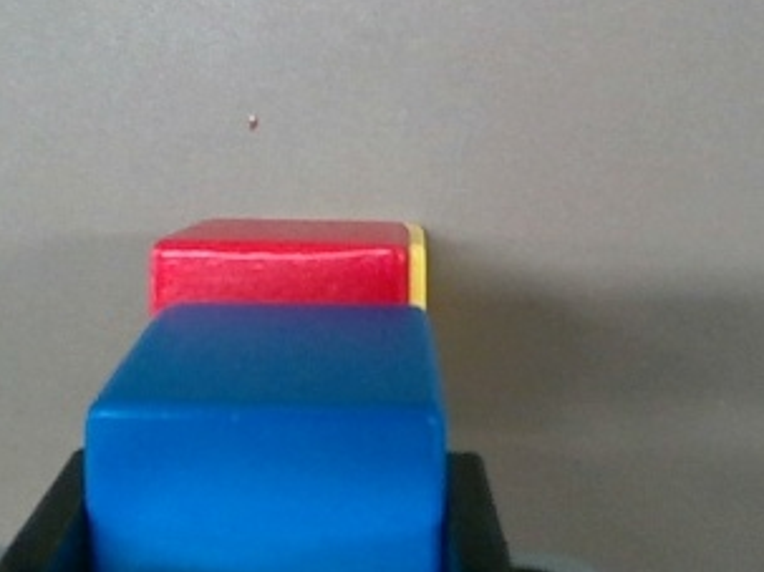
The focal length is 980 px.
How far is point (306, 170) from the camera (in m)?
0.282
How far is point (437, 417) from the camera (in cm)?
13.7
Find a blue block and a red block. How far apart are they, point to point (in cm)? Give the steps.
Blue block: pixel (266, 469), depth ≈ 13.8 cm
Red block: pixel (220, 260), depth ≈ 18.3 cm
Gap across the image ≈ 2.7 cm
Depth gap = 18.3 - 13.8 = 4.5 cm
Distance = √(gap across the image² + depth gap²) = √(2.7² + 4.5²) = 5.2 cm
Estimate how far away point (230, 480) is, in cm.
13.8
